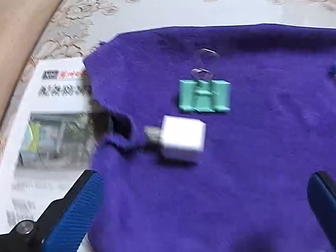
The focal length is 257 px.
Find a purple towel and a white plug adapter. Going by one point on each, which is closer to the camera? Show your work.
Purple towel: pixel (252, 145), depth: about 20.8 cm
White plug adapter: pixel (182, 138), depth: about 17.8 cm
Depths: 17.8 < 20.8
Closer to the camera: white plug adapter
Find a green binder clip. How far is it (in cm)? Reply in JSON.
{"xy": [205, 95], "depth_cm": 22.1}
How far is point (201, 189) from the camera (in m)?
0.181
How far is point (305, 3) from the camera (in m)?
0.394
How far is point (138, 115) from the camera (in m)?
0.213
